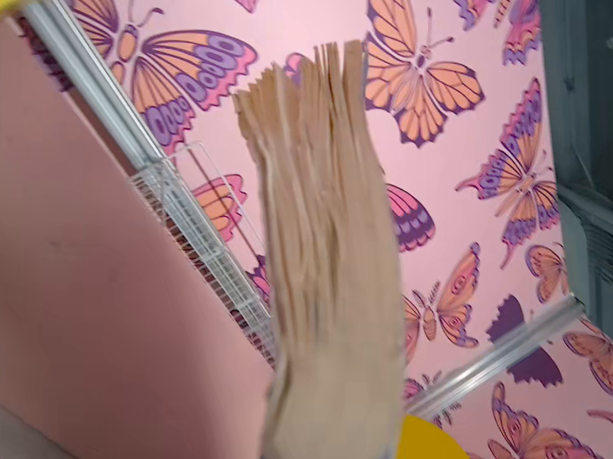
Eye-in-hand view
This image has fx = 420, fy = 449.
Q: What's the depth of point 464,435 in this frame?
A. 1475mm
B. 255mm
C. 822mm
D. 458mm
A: C
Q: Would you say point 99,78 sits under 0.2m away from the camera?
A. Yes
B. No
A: B
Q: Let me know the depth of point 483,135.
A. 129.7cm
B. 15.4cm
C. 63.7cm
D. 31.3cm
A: C
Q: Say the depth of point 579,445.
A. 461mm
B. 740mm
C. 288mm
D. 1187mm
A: B
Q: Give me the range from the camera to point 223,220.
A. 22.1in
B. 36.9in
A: A
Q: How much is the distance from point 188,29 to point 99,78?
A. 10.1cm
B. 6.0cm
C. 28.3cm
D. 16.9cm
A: A
